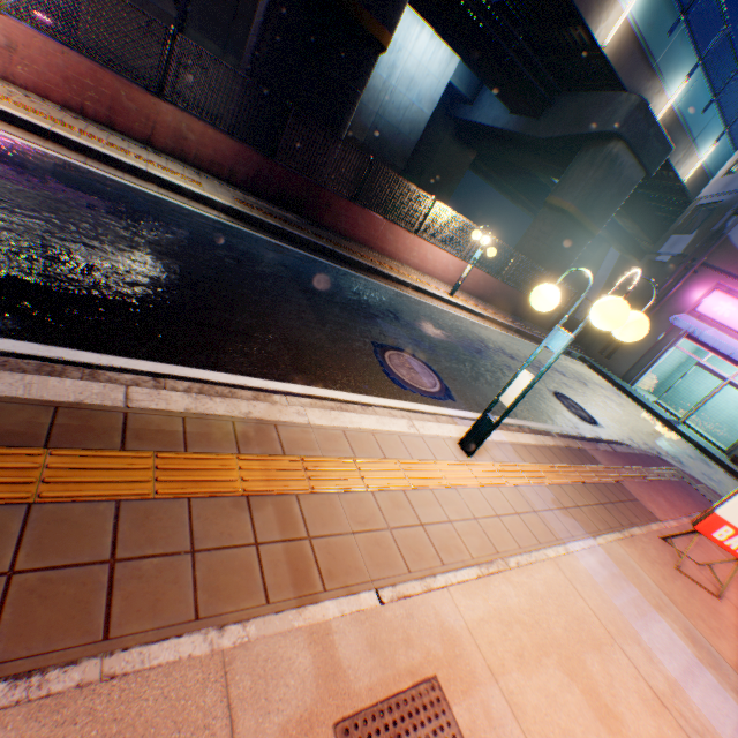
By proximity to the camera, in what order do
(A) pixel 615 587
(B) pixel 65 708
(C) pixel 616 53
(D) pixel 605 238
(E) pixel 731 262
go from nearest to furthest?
1. (B) pixel 65 708
2. (A) pixel 615 587
3. (C) pixel 616 53
4. (E) pixel 731 262
5. (D) pixel 605 238

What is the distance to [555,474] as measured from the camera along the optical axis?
4980mm

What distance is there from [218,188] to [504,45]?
14005mm

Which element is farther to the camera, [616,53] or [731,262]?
[731,262]

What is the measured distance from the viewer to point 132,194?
6.14m

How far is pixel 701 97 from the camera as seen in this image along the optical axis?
1634cm

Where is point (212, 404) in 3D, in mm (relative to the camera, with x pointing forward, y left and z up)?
(2857, 1210, -272)

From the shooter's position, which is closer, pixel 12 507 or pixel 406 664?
pixel 12 507

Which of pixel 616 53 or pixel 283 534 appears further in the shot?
pixel 616 53

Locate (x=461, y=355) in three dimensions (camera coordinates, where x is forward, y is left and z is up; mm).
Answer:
(8188, -2060, 294)

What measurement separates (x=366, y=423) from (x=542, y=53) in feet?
65.1

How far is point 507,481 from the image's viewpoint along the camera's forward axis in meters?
4.17

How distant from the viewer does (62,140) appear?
243 inches

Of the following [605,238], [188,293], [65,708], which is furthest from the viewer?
[605,238]

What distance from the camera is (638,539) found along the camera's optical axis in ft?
15.4

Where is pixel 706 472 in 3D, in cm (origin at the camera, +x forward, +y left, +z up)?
(1126, -1029, -315)

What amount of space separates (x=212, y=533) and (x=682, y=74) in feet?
75.8

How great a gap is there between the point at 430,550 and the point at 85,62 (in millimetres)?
10250

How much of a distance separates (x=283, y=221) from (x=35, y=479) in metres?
8.29

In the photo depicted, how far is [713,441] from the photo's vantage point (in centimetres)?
1647

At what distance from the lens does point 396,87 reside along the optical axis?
19.3 m

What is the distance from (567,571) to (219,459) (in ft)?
10.6

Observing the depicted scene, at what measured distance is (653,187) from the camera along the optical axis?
22.5 metres
